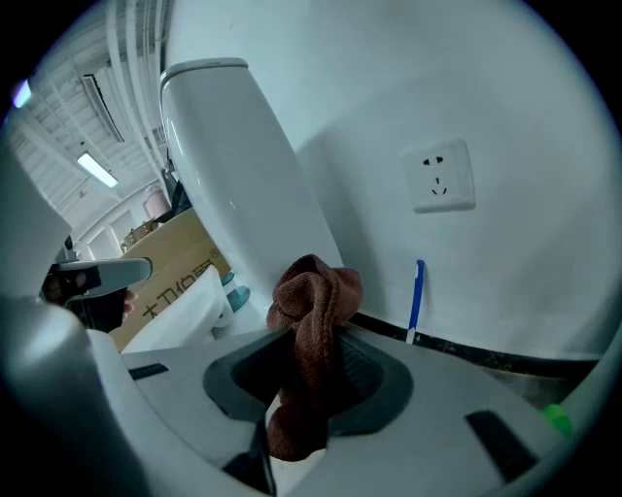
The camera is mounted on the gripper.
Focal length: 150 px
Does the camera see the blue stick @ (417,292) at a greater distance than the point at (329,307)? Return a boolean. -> True
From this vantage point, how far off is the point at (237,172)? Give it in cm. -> 12.6 centimetres.
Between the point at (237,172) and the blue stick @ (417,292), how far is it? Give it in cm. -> 31.1 centimetres.
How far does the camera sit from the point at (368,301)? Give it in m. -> 0.385 metres.
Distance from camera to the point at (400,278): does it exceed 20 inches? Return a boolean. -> False
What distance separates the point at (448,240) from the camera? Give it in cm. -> 17.0 centimetres.
